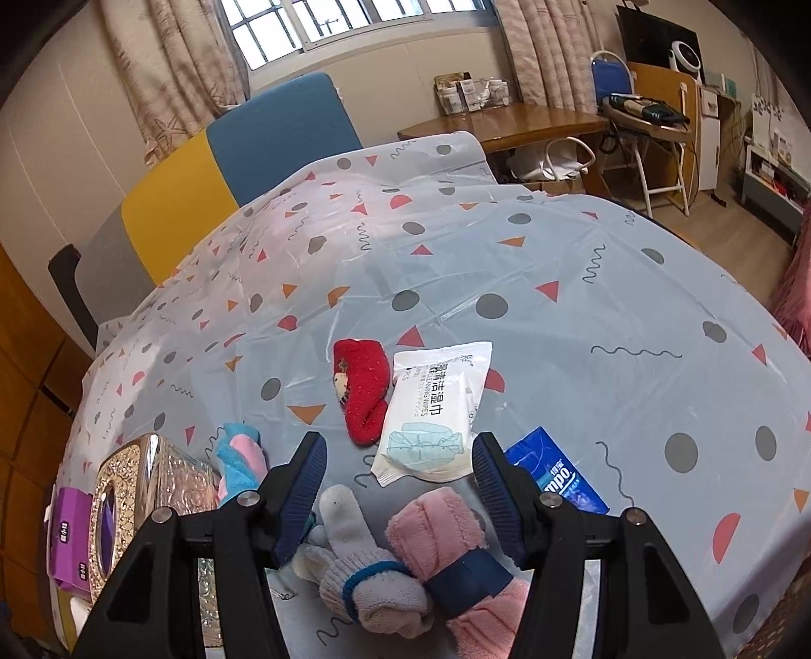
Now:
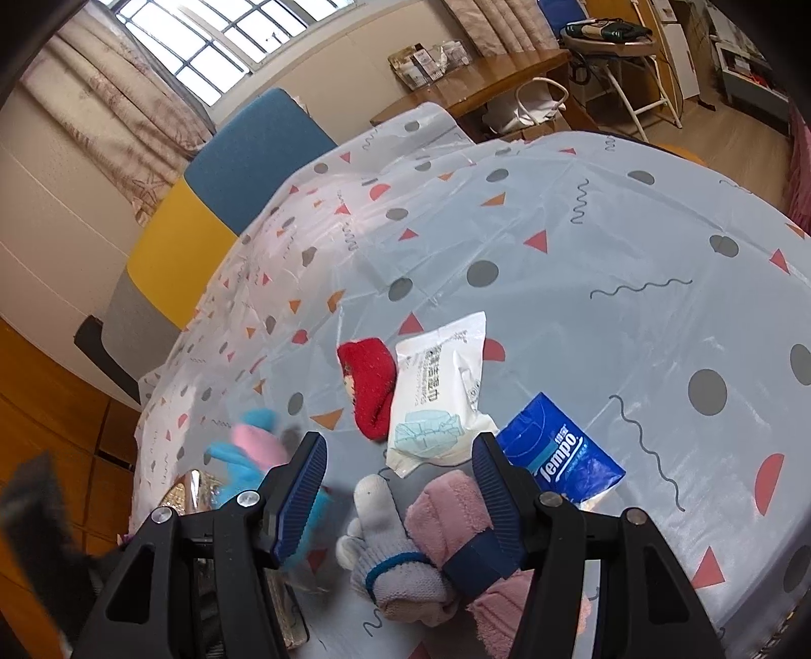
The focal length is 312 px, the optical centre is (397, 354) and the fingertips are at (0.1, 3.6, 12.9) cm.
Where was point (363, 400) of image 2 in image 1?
[358, 401]
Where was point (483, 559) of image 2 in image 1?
[473, 575]
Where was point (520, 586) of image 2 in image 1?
[508, 604]
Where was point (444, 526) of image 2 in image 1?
[437, 539]
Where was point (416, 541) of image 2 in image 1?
[399, 552]
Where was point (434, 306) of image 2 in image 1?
[439, 325]
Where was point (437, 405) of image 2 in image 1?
[439, 420]
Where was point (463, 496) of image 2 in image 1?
[457, 512]
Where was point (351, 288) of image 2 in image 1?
[356, 287]
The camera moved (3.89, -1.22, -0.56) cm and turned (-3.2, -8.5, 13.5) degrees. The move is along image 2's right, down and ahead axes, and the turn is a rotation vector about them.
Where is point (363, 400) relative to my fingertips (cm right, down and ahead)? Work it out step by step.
Match in image 1: (358, 401)
Lens distortion: small
Corrected for the turn = (358, 401) rotated by (3.2, 8.5, -13.5) degrees = (414, 386)
Parallax in x = 414 - 363 = 51 px
Pixels from centre = 414 - 397 = 17 px
Depth = (focal length * move right - pixels from centre * move ahead) / parallax = (312 * 3.89 - 17 * (-0.56)) / 51 = (1213.68 - (-9.52)) / 51 = 1223.2 / 51 = 24.0 cm
Right of the camera = (x - centre x) * depth / focal length = (363 - 397) * 24.0 / 312 = -2.6 cm
Down from the camera = (y - centre y) * depth / focal length = (400 - 354) * 24.0 / 312 = 3.5 cm
Offset = (right, down, depth) - fingertips = (-2.6, 3.5, 24.0) - (0.1, 3.6, 12.9) = (-2.7, -0.1, 11.1) cm
Between the fingers? no
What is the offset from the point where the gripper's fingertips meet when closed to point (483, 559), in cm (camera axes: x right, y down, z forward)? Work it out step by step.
Match in image 1: (473, 575)
Lens distortion: too large to triangulate
Depth: about 13.1 cm
Right of the camera: about 4.4 cm
Down from the camera: about 10.5 cm
Offset = (right, down, depth) - fingertips = (4.4, 10.5, 13.1) - (0.1, 3.6, 12.9) = (4.3, 6.9, 0.2) cm
Between the fingers? no
